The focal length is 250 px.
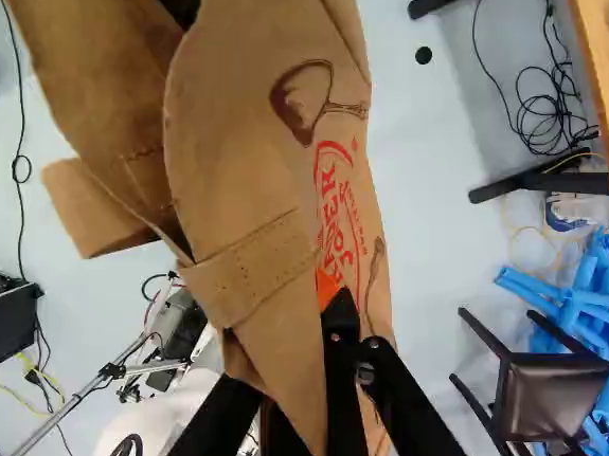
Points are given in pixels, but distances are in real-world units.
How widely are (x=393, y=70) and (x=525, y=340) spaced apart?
1.655 m

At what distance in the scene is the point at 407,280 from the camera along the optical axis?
1.352 meters

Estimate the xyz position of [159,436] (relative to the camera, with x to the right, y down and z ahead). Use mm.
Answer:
(-265, 381, 457)

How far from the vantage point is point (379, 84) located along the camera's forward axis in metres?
1.174

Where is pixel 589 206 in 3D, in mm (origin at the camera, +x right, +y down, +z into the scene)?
(1247, -94, 1015)

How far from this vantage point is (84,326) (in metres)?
1.548

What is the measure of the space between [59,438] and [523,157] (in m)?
3.332

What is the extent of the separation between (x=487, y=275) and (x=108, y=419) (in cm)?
250.6

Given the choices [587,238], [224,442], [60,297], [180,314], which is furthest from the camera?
[60,297]

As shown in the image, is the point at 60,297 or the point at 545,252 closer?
the point at 545,252

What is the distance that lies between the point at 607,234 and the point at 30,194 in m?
3.029

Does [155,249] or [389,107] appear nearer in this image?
[389,107]

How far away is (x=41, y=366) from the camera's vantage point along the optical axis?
1628mm

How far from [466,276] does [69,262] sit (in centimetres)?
220.9

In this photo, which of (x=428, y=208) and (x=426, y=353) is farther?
(x=426, y=353)

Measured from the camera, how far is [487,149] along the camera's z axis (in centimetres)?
119.6

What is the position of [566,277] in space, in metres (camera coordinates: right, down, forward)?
(1.446, 0.275, 1.288)

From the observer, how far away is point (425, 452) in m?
0.078

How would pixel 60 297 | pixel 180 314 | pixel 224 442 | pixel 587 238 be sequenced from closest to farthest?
pixel 224 442 < pixel 180 314 < pixel 587 238 < pixel 60 297

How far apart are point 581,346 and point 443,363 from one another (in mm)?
658

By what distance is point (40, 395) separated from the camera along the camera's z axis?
166.1 cm

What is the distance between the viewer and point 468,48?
3.661 ft

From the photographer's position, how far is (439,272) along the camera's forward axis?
4.365 ft
